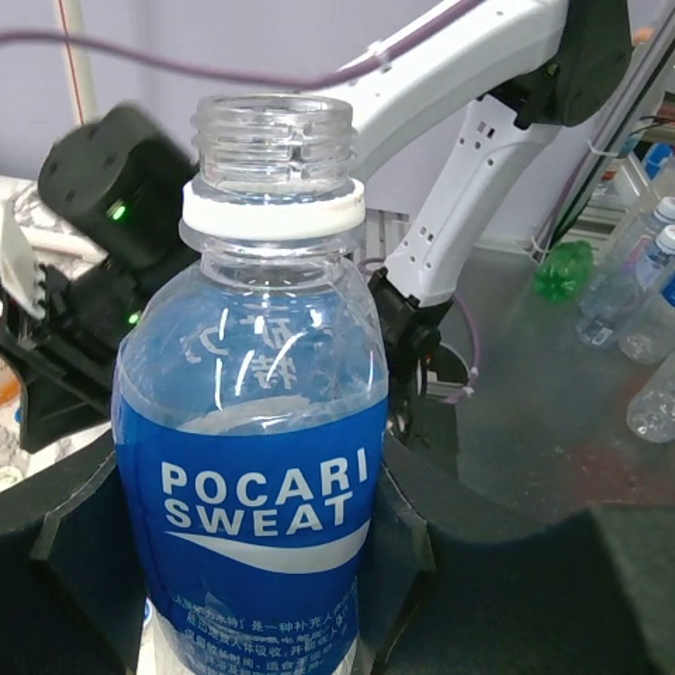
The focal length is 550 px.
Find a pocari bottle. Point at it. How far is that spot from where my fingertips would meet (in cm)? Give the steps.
Where the fingertips would meet: pixel (253, 414), depth ≈ 14.9 cm
Pocari bottle: pixel (251, 401), depth ≈ 8.5 cm
Ahead = object depth − fingertip depth = 8.5 − 14.9 = -6.4 cm
Right of the fingertips ≈ 0.2 cm
Down from the fingertips ≈ -1.0 cm
Distance = √(ahead² + right² + down²) = √((-6.4)² + 0.2² + (-1.0)²) = 6.5 cm
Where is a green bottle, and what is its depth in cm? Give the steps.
Pixel: (563, 274)
Edges: (547, 256), (584, 285)
Apparent size = √((584 − 547)² + (285 − 256)²) = 47 px
Actual size ≈ 6.6 cm
Distance from the camera = focal length × actual size ÷ apparent size = 550 × 6.6 ÷ 47 = 77.2 cm
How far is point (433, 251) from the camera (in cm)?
51.8
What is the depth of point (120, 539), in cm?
10.0
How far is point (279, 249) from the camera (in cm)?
8.6
